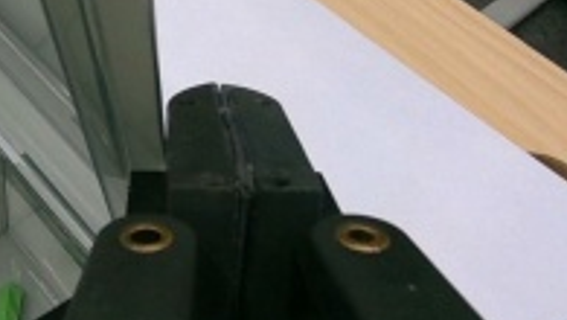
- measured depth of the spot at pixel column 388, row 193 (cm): 23.9
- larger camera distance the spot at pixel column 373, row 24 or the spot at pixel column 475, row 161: spot at pixel column 373, row 24
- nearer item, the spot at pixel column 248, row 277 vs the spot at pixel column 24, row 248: spot at pixel column 248, row 277
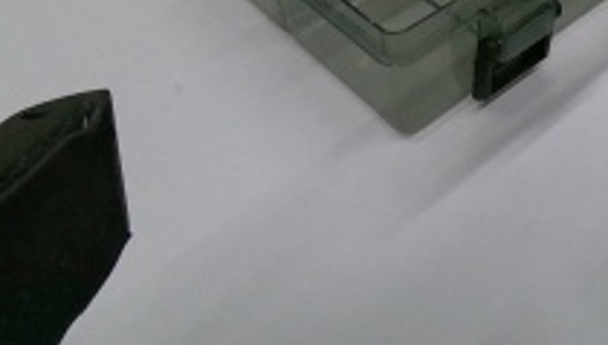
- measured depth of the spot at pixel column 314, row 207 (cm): 17.6
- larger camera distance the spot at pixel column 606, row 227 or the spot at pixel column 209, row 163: spot at pixel column 209, row 163
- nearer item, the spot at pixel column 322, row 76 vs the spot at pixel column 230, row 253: spot at pixel column 230, row 253
